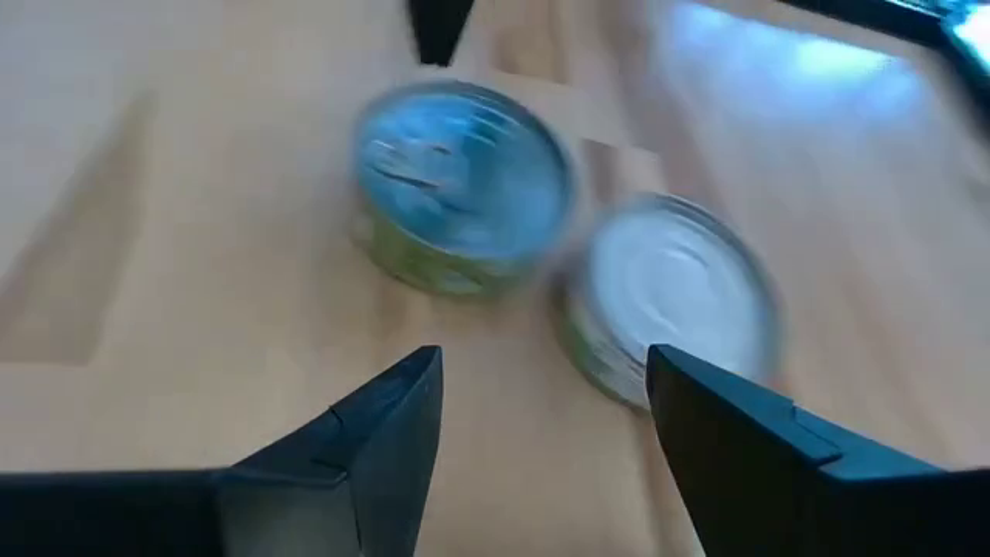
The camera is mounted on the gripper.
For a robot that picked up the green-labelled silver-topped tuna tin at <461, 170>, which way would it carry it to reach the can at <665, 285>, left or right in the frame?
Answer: right
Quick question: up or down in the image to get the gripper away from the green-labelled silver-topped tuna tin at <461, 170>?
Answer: down
